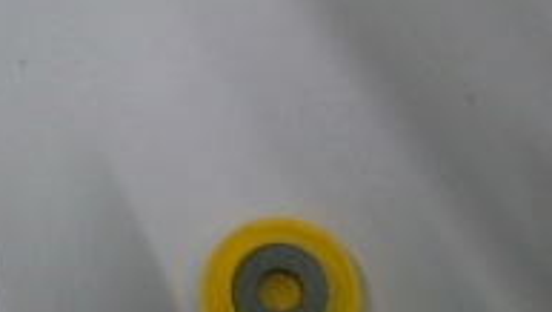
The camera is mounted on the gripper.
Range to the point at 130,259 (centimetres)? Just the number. 12.6
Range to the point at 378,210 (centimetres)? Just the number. 13.1
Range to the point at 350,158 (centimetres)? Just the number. 13.6
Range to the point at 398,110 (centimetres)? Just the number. 14.1
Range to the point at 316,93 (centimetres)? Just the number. 14.3
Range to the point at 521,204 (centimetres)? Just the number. 13.2
